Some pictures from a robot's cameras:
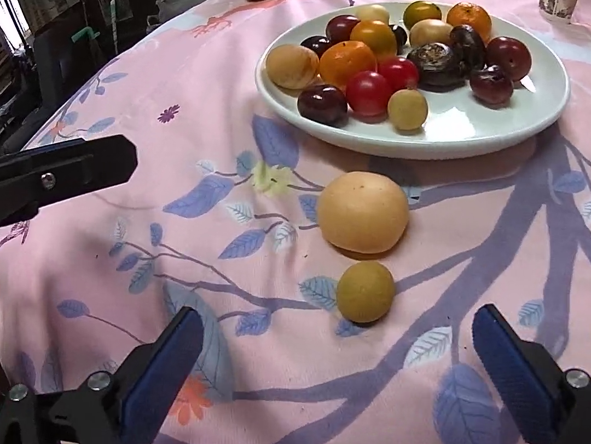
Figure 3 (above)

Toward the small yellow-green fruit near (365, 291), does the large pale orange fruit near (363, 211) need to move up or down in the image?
down
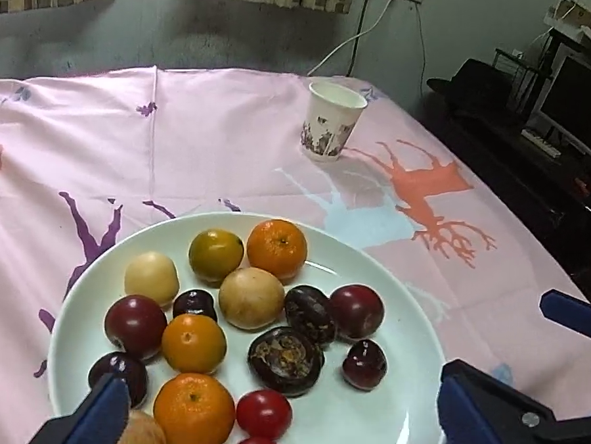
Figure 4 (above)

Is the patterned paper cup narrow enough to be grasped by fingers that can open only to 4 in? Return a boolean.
true
